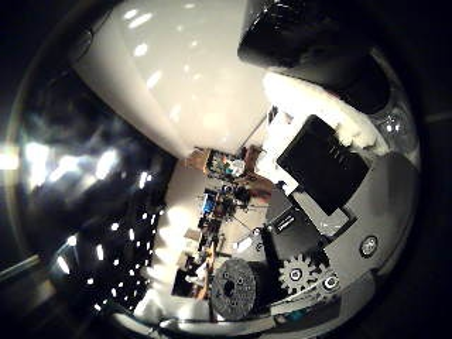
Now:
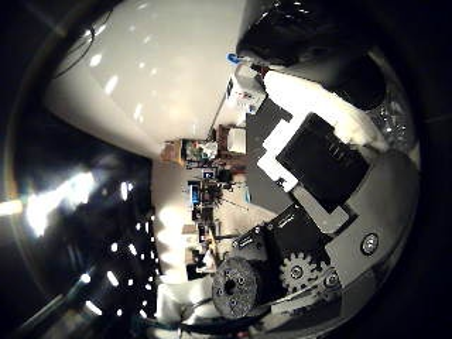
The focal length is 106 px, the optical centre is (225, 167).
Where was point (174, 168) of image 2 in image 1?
[196, 174]
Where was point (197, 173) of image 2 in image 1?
[216, 183]
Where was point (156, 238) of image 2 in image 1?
[157, 231]
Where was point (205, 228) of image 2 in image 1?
[208, 239]
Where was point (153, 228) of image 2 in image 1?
[158, 221]
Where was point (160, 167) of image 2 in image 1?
[183, 169]
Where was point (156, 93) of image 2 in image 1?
[196, 100]
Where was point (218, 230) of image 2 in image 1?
[220, 246]
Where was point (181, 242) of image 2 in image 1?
[180, 243]
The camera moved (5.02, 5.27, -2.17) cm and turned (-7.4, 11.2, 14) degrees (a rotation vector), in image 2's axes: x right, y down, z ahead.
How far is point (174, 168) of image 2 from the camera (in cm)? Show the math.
Same point in image 1: (196, 174)
Lens distortion: small
Corrected for the turn = (196, 174) rotated by (7.4, -11.2, -14) degrees = (174, 170)
Disparity in y = 170 - 168 = 2 px, too small to triangulate
Depth ~ 556.7 cm
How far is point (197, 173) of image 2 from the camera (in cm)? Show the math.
Same point in image 1: (216, 183)
Lens distortion: small
Corrected for the turn = (216, 183) rotated by (7.4, -11.2, -14) degrees = (198, 174)
Disparity in x = 198 - 197 = 1 px, too small to triangulate
Depth ~ 571.5 cm
